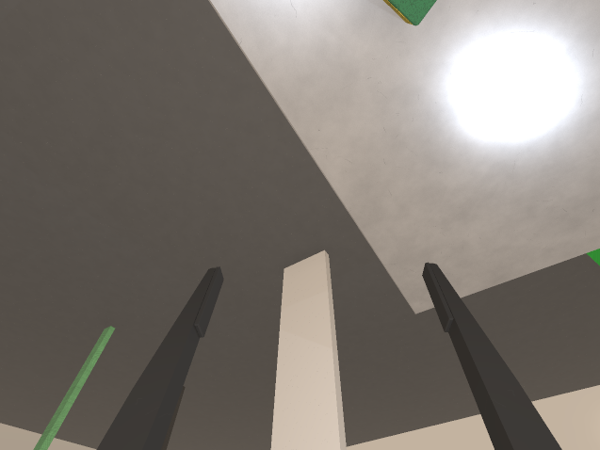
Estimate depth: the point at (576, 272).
~184.7 centimeters.

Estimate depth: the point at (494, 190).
~40.3 centimeters.

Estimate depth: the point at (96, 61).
~117.5 centimeters.

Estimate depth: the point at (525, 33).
~28.9 centimeters.

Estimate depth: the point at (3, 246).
~175.4 centimeters.

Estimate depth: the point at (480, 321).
~218.6 centimeters.

